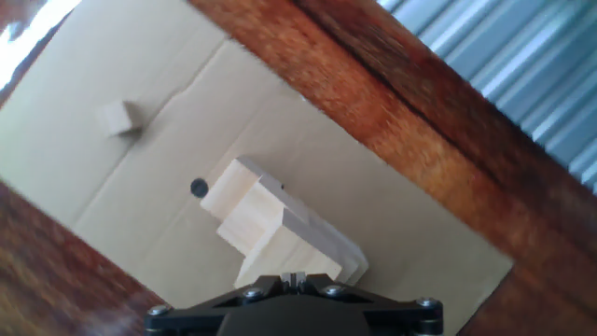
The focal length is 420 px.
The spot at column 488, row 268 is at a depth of 50.6 cm.
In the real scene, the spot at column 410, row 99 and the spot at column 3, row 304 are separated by 54.6 cm, point to point.
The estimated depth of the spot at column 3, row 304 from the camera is 50.9 cm.
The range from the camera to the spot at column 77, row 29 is 47.0 cm.
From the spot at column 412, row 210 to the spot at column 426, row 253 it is 5.4 cm.
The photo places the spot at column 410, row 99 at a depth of 48.7 cm.
